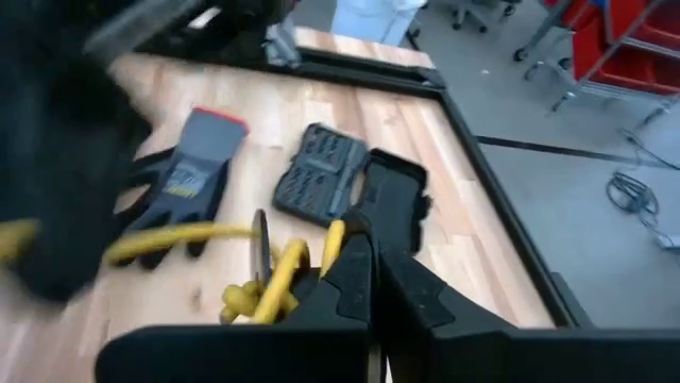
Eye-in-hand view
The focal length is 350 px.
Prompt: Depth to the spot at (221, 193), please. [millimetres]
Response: Approx. 385 millimetres.

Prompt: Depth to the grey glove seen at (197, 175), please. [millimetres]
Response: Approx. 383 millimetres.

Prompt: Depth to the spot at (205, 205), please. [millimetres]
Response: Approx. 365 millimetres.

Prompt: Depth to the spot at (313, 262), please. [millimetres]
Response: Approx. 374 millimetres.

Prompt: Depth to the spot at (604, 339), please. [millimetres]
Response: Approx. 36 millimetres.

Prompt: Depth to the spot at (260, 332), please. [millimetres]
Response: Approx. 35 millimetres.

